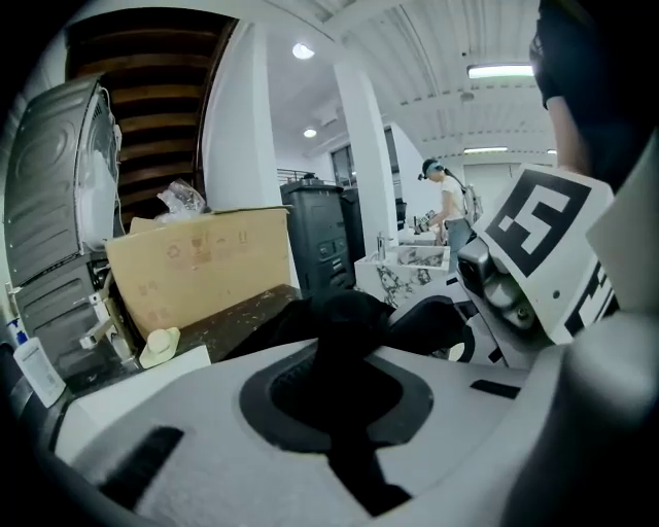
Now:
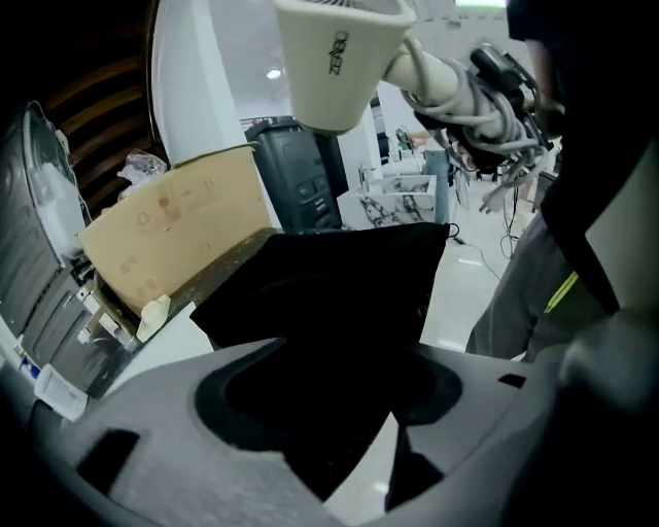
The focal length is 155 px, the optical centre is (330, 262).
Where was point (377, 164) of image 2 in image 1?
[394, 230]
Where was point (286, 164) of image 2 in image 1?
[312, 223]
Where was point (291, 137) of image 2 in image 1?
[320, 199]
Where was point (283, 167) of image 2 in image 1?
[308, 225]
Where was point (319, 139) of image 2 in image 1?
[344, 203]
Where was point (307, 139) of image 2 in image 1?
[333, 203]
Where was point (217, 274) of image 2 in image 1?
[233, 325]
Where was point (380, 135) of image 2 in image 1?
[398, 200]
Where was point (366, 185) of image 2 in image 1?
[382, 252]
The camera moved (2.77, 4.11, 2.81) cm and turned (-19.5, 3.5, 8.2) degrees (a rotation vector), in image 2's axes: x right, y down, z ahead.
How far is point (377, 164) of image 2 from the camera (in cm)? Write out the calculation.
Match in image 1: (394, 230)
Lens distortion: too large to triangulate
Depth: about 108.7 cm
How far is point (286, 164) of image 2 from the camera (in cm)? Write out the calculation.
Match in image 1: (312, 223)
Lens distortion: too large to triangulate
Depth: about 85.1 cm
